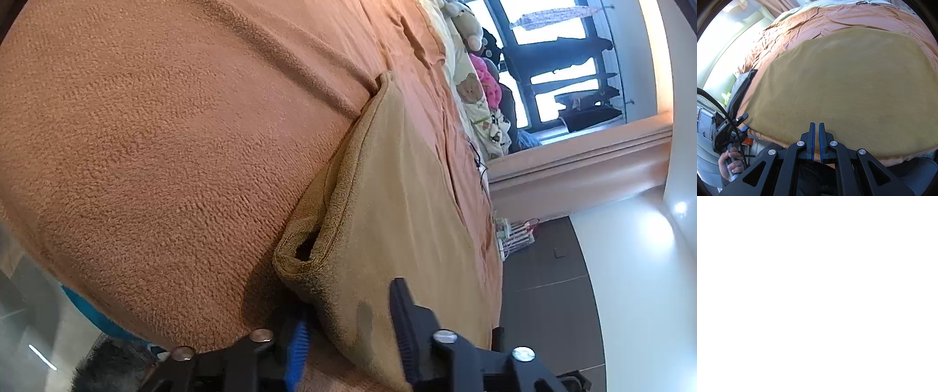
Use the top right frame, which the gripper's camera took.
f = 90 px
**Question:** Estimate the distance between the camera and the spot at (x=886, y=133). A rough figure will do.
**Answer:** 87 mm

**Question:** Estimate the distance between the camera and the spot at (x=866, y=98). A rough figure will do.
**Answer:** 119 mm

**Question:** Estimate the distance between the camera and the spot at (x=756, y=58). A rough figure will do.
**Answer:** 655 mm

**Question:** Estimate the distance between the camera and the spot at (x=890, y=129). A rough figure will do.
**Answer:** 88 mm

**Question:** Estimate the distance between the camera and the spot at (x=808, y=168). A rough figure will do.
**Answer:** 183 mm

